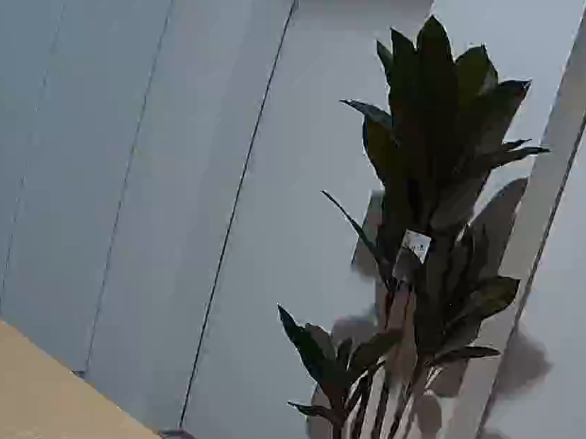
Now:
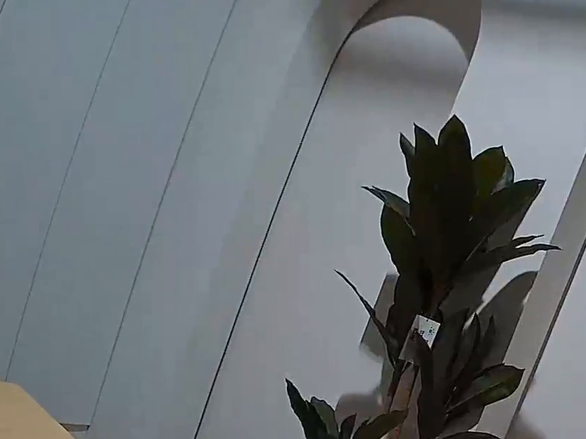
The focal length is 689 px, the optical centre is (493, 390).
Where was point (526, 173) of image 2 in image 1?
[510, 74]
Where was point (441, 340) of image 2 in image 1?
[434, 255]
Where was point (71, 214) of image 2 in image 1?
[46, 155]
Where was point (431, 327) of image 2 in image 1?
[423, 242]
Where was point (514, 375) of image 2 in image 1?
[510, 286]
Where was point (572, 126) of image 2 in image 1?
[556, 24]
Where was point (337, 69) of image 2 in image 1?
out of view
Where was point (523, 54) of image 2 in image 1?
out of view
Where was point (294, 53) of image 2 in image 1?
out of view
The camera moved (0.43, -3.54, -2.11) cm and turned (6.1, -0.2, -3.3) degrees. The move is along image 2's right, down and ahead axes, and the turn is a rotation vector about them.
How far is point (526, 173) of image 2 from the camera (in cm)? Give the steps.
In image 1: (510, 74)
Lens distortion: too large to triangulate
Depth ≈ 191.7 cm
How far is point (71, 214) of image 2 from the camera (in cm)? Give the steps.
In image 1: (46, 155)
Lens distortion: too large to triangulate
Depth ≈ 241.5 cm
